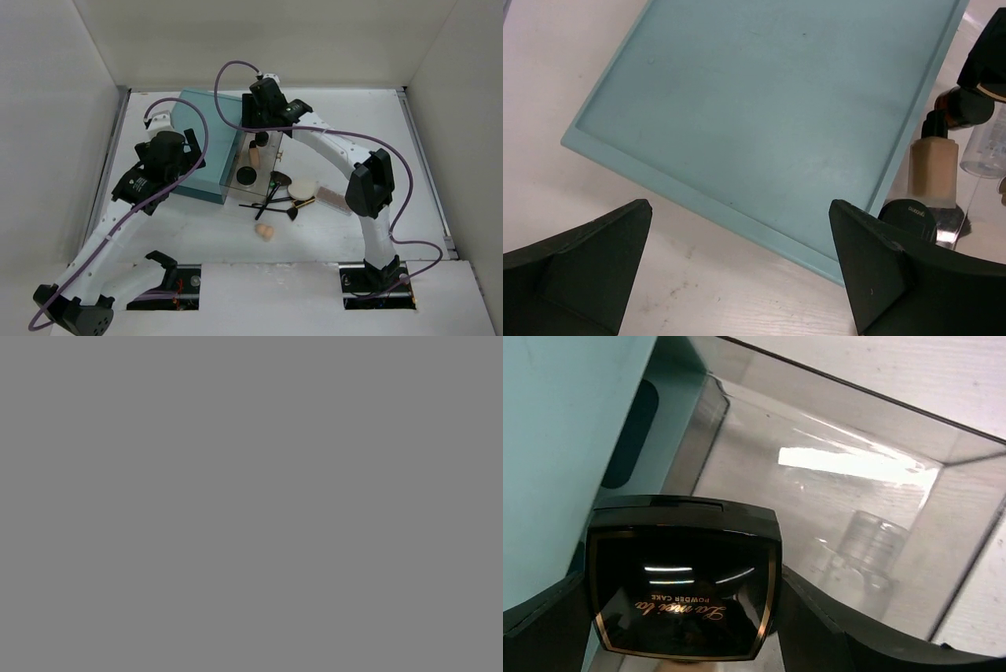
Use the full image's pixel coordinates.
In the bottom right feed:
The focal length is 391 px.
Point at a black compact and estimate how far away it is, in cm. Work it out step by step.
Position in the image: (679, 593)
Opposite edges: (585, 576), (780, 581)
Size in pixels = sqrt((780 - 585)^2 + (581 - 576)^2) = 195 px
Actual size ≈ 6.3 cm
Depth = focal length * actual size / size in pixels = 391 * 6.3 / 195 = 12.6 cm
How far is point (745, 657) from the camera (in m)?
0.13
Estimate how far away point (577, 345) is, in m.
0.17
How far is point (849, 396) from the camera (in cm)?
16.5
